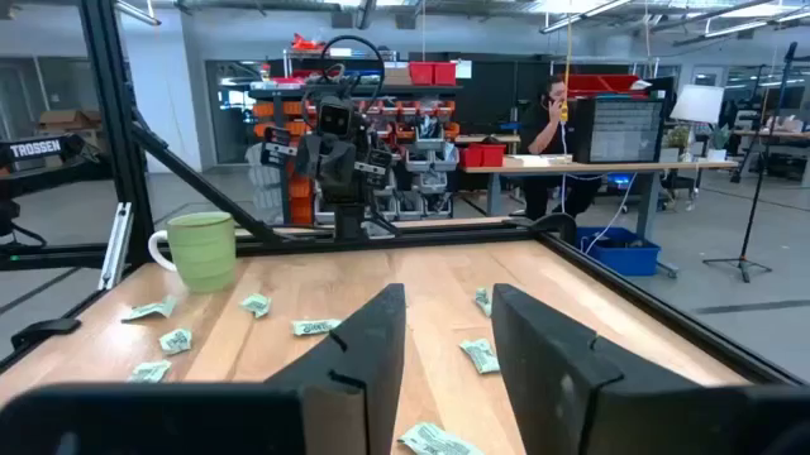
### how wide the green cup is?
That'd be about 12.0 centimeters.

